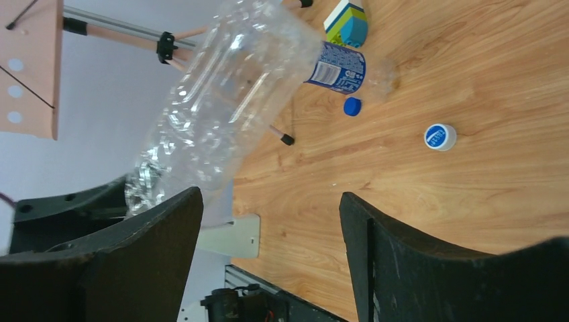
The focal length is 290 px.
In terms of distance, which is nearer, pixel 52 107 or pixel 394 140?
pixel 394 140

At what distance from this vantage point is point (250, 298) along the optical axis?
2.090ft

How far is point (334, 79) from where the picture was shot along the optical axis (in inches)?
13.60

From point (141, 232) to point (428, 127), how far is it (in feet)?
1.14

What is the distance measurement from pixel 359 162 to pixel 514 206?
20.9 centimetres

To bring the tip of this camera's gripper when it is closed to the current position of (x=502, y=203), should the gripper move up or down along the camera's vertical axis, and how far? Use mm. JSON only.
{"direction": "down", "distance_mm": 24}

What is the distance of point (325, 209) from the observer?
1.684 feet

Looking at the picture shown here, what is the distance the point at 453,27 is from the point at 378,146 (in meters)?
0.17

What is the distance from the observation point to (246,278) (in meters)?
0.78

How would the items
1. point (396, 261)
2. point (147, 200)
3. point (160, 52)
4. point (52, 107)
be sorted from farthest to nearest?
point (160, 52), point (52, 107), point (147, 200), point (396, 261)

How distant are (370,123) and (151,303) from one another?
0.40 metres

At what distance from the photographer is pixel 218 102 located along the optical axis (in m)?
0.16

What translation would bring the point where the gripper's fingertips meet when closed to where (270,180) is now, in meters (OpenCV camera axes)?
(-0.021, 0.035, 0.561)

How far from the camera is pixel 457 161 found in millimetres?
315

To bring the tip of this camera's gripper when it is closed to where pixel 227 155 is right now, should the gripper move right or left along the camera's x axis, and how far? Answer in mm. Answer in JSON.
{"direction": "left", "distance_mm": 28}

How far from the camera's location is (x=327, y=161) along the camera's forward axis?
52.0 cm

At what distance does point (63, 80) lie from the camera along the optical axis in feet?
2.60

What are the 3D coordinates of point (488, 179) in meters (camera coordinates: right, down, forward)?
(0.207, 0.020, 0.285)

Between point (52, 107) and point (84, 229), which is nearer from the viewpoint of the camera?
point (84, 229)

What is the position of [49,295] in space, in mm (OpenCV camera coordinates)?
(-45, 26, 55)

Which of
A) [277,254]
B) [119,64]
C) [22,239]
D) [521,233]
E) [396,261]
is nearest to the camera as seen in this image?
[396,261]

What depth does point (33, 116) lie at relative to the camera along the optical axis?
470 millimetres

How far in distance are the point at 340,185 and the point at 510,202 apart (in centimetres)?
24.4

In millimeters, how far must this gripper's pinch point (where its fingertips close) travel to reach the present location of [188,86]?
75

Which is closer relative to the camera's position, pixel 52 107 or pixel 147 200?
pixel 147 200

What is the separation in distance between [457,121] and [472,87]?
3.8 centimetres

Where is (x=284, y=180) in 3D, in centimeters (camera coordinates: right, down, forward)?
(0.6, 4.7, 65.2)
